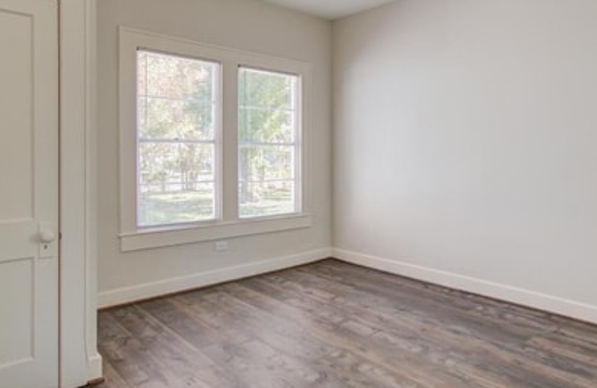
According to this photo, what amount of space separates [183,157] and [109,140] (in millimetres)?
698

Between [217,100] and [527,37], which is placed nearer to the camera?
[527,37]

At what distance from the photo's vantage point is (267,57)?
4584 millimetres

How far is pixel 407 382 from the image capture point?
2540 mm

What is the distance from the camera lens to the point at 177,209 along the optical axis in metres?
4.14

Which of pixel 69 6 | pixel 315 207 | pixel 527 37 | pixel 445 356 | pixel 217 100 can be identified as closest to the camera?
pixel 69 6

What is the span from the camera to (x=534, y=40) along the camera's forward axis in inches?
137

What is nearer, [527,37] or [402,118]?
[527,37]

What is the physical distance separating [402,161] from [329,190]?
1138 millimetres

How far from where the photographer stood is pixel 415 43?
4.34 metres

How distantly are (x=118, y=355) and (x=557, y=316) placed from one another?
3266 millimetres

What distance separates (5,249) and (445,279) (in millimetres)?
3606

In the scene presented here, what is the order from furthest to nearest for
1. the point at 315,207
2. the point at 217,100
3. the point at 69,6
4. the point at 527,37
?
the point at 315,207, the point at 217,100, the point at 527,37, the point at 69,6

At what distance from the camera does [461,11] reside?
3.93 metres

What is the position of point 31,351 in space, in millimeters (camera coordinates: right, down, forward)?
(-1385, 810, 2372)

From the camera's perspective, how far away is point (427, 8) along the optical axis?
13.7 ft

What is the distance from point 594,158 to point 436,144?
4.49ft

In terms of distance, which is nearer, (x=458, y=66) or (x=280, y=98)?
(x=458, y=66)

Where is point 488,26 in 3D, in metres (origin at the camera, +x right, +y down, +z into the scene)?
(1.72, -1.52, 3.75)

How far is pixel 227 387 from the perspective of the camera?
8.27 feet

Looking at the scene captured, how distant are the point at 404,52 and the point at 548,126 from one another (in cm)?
165

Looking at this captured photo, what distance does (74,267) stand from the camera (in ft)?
8.00

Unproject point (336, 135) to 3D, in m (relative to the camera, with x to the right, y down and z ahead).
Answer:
(0.48, -0.74, 5.30)
